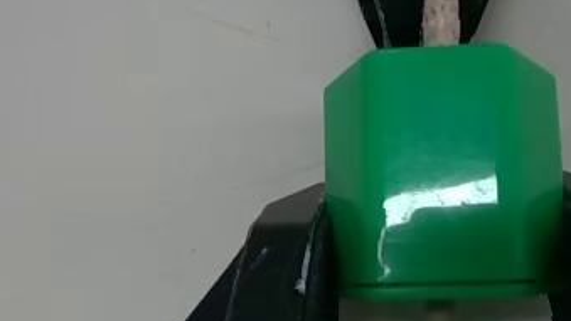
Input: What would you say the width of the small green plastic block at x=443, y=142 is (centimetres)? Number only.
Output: 3.1
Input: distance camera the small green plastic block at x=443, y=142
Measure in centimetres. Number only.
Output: 8.0
